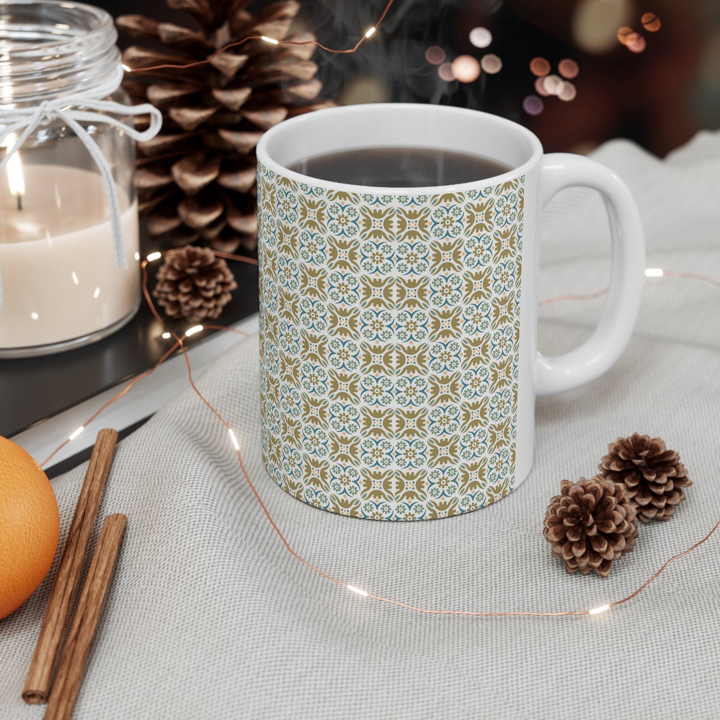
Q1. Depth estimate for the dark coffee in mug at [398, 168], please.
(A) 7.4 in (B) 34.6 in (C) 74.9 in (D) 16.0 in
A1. D

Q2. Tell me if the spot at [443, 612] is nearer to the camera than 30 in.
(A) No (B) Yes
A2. B

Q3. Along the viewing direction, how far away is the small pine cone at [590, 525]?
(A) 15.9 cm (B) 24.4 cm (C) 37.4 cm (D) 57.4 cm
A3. C

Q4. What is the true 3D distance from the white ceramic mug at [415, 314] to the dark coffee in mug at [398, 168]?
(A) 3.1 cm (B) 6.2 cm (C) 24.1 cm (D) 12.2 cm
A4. B

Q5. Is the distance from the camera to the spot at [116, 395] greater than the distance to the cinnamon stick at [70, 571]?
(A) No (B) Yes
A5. B

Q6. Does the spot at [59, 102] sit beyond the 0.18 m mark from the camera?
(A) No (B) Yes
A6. B

